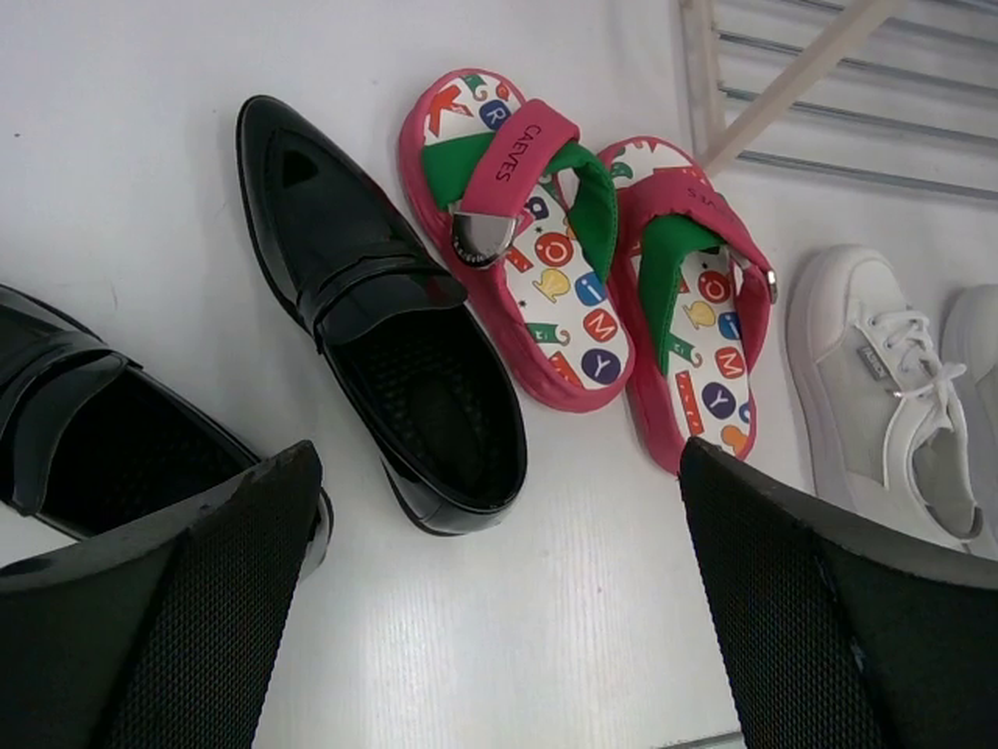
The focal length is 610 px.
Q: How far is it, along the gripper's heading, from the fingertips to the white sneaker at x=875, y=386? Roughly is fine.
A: 19 cm.
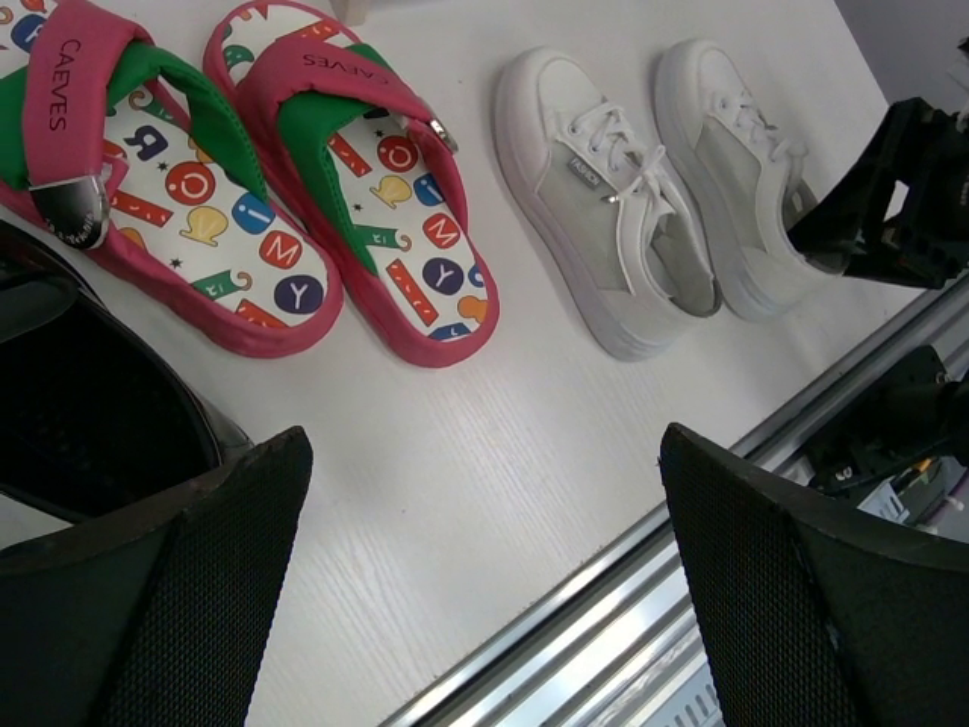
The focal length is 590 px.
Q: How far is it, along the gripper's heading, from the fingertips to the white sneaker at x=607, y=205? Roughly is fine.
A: 25 cm.
